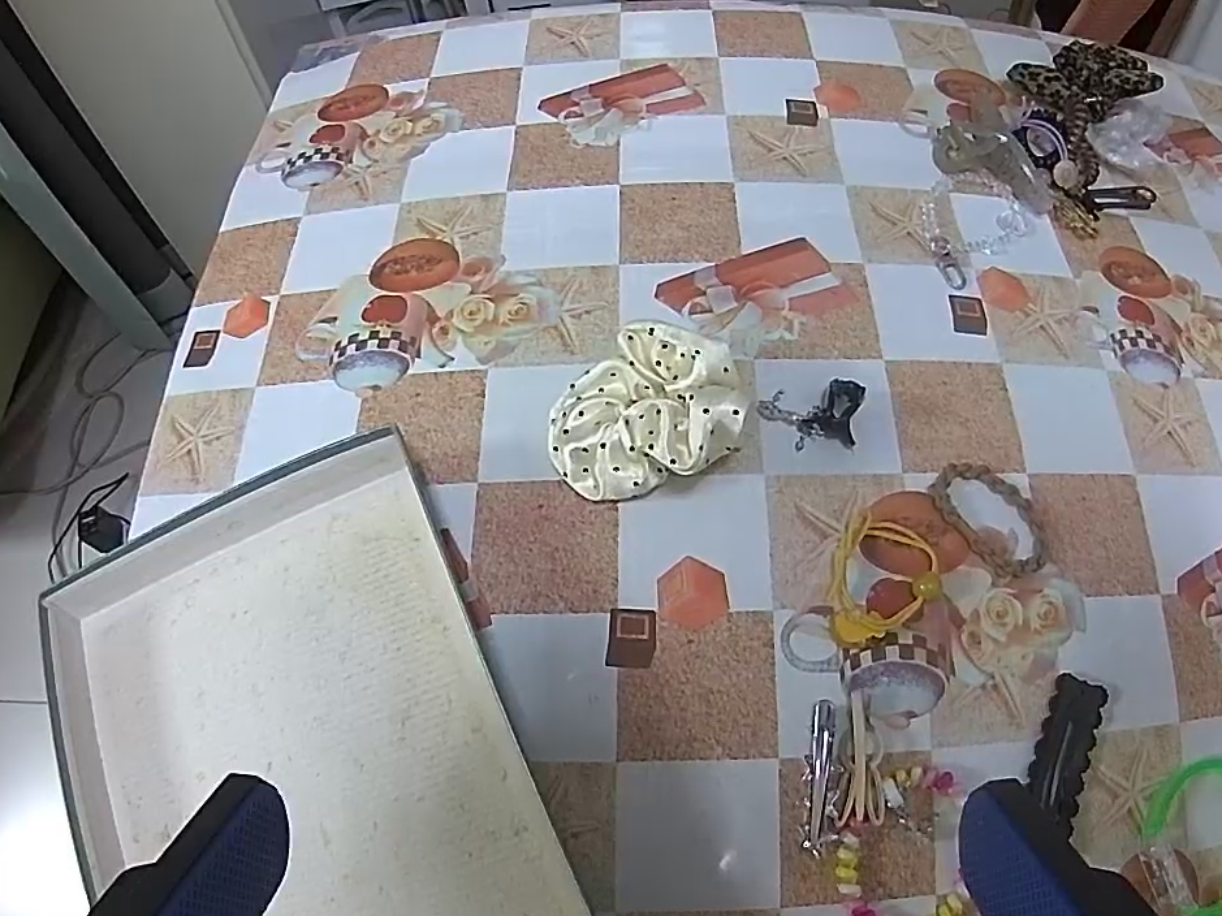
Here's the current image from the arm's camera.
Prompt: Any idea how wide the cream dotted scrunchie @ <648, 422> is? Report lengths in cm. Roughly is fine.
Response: 9 cm

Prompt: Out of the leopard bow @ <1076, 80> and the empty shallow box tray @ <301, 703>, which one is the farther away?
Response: the leopard bow

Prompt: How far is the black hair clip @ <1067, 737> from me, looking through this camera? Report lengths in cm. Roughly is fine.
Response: 31 cm

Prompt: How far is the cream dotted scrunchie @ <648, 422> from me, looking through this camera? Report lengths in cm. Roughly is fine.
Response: 36 cm

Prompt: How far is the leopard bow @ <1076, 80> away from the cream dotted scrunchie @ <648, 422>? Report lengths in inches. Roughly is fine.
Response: 17 in

